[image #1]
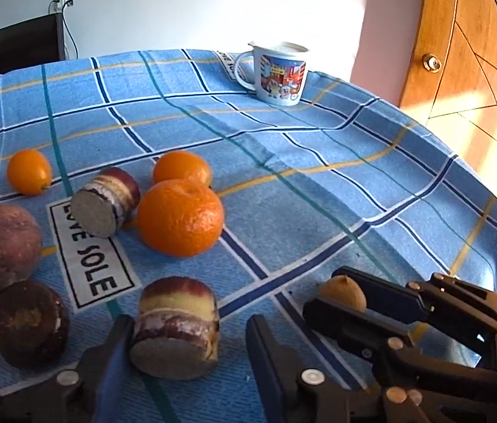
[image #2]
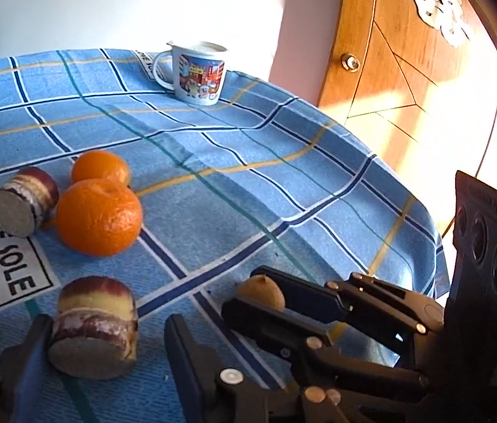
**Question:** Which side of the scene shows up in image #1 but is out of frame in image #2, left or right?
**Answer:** Left.

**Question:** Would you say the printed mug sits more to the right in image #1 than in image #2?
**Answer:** Yes.

